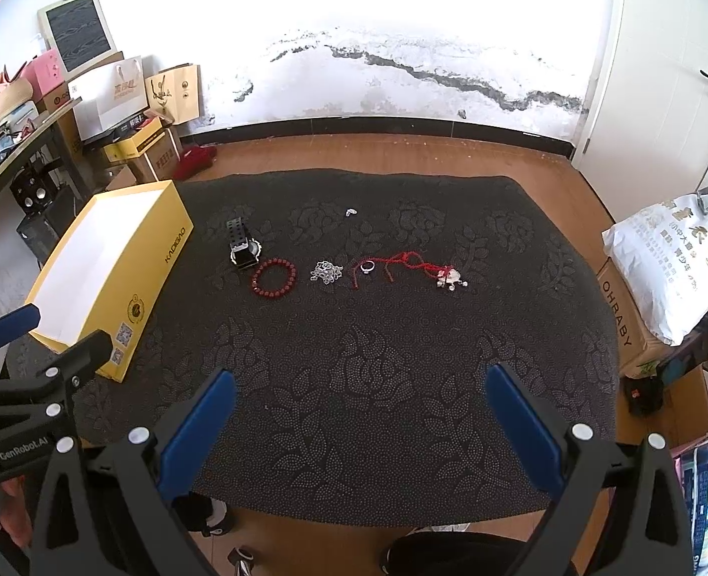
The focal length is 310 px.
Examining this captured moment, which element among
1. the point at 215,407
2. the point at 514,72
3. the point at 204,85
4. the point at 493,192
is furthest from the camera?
the point at 204,85

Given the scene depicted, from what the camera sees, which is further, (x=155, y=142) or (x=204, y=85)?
(x=204, y=85)

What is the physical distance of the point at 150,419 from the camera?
0.975ft

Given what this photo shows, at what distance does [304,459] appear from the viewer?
10.98 inches

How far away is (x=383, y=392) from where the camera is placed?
12.57 inches

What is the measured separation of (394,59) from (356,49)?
0.196 meters

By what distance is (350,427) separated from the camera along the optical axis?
0.977 ft

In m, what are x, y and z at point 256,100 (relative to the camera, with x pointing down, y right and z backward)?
(-1.044, -0.555, -1.429)

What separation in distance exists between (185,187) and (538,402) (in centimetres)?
71.8

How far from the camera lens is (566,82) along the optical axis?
109.8 cm

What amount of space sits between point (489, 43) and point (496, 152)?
63.0 cm

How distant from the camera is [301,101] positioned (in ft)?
4.720

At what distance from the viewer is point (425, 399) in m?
0.312

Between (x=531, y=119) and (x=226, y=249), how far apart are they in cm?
175.3

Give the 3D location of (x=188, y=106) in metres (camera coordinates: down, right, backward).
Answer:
(-0.999, -0.925, -1.301)

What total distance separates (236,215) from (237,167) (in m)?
1.157

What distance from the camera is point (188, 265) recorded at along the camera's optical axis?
44.4cm

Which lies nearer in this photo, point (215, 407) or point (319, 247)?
point (215, 407)

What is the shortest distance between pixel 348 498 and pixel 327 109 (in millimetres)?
1708

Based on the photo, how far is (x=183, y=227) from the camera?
0.462 meters

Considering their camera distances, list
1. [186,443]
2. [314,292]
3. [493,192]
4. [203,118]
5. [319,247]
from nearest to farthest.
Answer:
[186,443] < [314,292] < [319,247] < [493,192] < [203,118]

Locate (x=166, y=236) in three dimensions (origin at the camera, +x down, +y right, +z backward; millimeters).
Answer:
(-79, -297, -416)

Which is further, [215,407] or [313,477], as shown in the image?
[313,477]
